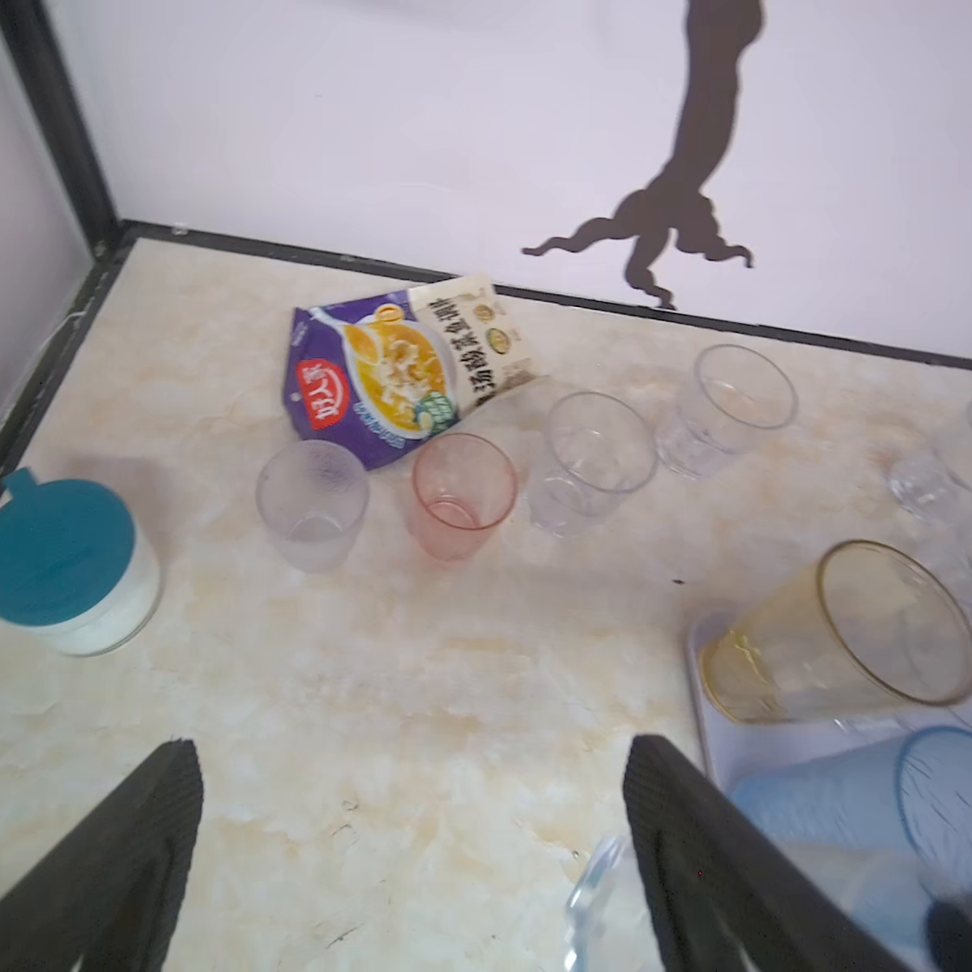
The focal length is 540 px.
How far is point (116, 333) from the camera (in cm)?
50.2
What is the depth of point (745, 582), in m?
0.450
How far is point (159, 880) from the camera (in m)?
0.082
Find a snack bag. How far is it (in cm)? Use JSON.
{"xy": [396, 362], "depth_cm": 50.7}
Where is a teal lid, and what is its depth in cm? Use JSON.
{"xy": [56, 544], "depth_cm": 31.3}
